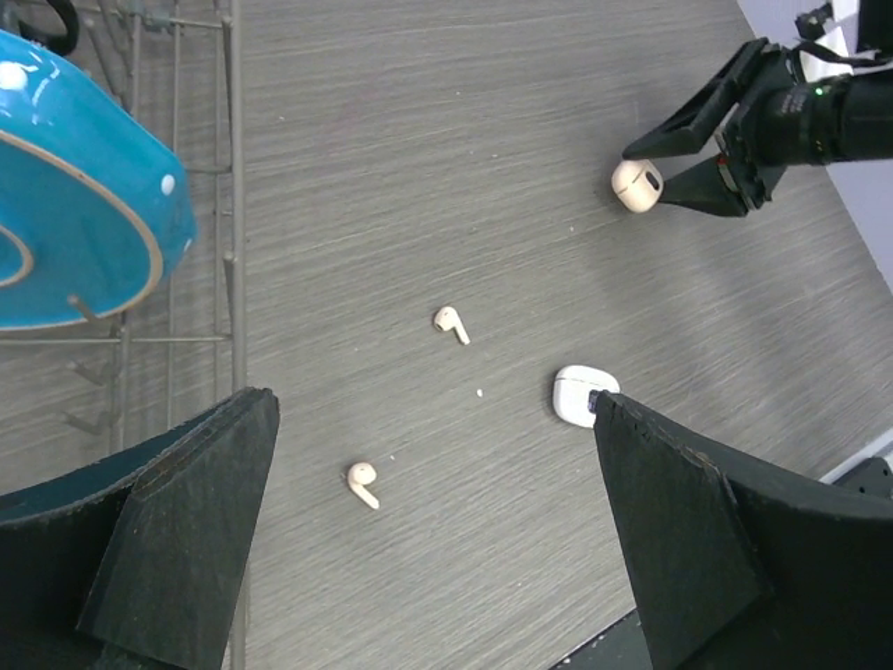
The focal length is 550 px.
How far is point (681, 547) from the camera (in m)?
0.097
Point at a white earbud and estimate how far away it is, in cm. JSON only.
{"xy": [360, 475], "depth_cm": 34.8}
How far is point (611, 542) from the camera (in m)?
0.407
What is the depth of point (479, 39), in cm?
49.3
